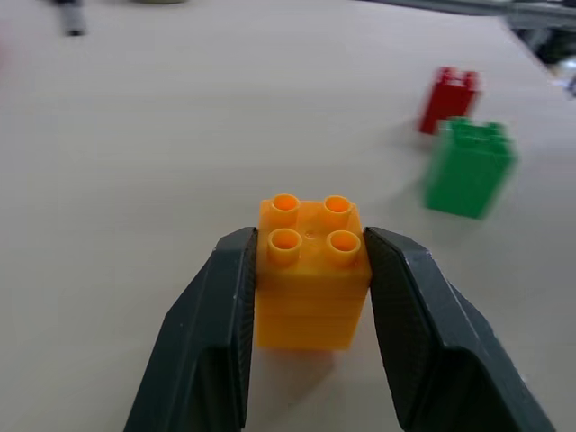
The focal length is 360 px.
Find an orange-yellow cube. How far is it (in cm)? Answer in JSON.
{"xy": [310, 279], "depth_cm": 9.3}
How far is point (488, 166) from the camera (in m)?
0.17
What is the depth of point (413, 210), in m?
0.18
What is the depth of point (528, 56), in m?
0.41
